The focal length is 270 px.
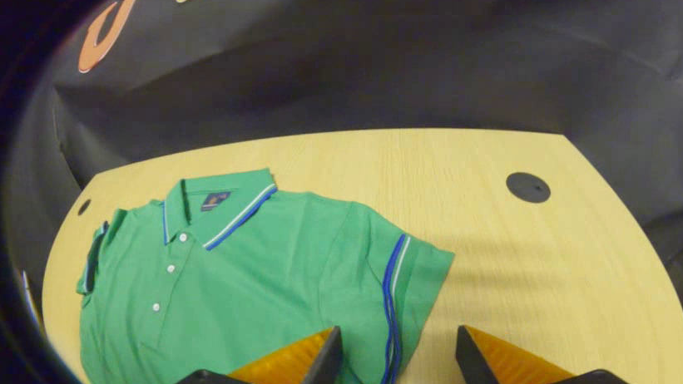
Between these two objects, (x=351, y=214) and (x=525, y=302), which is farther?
(x=351, y=214)

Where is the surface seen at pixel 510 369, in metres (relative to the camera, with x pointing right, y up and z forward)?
(0.065, -0.084, 0.070)

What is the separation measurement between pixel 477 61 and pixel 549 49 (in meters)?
0.114

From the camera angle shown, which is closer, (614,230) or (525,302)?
(525,302)

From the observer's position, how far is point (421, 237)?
21.9 centimetres

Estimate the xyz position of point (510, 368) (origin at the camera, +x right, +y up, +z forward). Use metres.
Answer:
(0.066, -0.084, 0.070)

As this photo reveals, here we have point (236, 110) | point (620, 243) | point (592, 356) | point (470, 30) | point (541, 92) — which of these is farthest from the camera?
point (236, 110)

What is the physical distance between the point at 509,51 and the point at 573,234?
0.281m

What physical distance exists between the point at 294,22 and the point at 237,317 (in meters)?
0.382

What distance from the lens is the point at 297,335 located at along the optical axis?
0.164 meters

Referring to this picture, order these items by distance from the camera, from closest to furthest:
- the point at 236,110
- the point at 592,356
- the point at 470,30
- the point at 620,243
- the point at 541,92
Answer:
the point at 592,356, the point at 620,243, the point at 470,30, the point at 541,92, the point at 236,110

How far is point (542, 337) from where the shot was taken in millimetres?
121

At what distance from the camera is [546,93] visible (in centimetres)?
28.4

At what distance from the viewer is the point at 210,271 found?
0.695 ft

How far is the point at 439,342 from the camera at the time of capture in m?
0.143

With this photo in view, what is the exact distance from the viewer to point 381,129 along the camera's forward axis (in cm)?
38.9

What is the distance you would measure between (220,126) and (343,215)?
13.49 inches

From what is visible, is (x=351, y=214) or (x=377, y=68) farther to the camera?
(x=377, y=68)

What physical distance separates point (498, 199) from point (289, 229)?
21.2 cm

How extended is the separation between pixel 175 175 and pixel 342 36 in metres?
0.345

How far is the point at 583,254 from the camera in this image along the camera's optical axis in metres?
0.164

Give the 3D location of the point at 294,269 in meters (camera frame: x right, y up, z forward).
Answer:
(-0.040, -0.070, 0.207)

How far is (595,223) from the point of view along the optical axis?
0.611ft
